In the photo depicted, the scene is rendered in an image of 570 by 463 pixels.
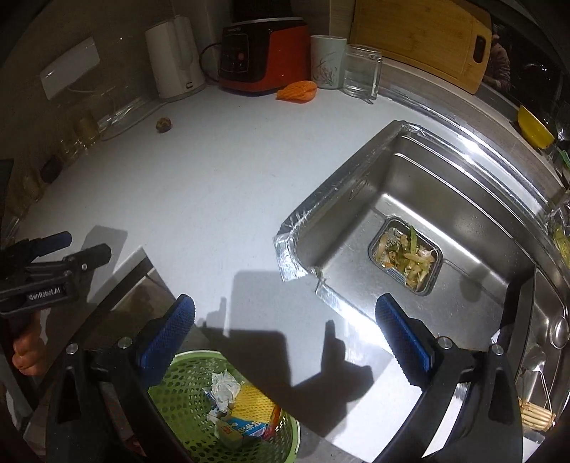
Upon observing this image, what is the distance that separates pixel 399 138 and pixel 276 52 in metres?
0.317

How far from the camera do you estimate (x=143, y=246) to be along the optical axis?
21.7cm

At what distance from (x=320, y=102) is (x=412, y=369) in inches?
18.26

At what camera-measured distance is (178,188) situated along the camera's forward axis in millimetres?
265

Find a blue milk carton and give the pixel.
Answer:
[246,429]

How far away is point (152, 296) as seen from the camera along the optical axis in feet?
0.920

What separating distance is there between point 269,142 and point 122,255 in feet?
0.838

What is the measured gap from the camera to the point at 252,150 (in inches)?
11.77

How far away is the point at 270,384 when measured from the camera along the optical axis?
0.143 m

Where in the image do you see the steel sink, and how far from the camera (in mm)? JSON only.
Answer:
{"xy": [420, 214], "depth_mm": 447}

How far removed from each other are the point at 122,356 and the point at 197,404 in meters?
0.502

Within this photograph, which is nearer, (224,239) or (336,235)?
(224,239)

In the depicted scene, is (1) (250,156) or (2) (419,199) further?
(2) (419,199)

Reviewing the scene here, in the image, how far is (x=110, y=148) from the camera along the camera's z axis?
14.59 inches

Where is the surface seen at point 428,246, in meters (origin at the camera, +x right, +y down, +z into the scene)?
(0.329, 0.028, 0.424)

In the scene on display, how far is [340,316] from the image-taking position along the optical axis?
17.1 centimetres

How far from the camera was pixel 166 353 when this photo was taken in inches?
2.87

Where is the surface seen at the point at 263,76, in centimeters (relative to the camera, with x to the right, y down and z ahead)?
(-4.5, -33.9, 38.2)

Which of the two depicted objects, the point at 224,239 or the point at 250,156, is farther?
the point at 250,156
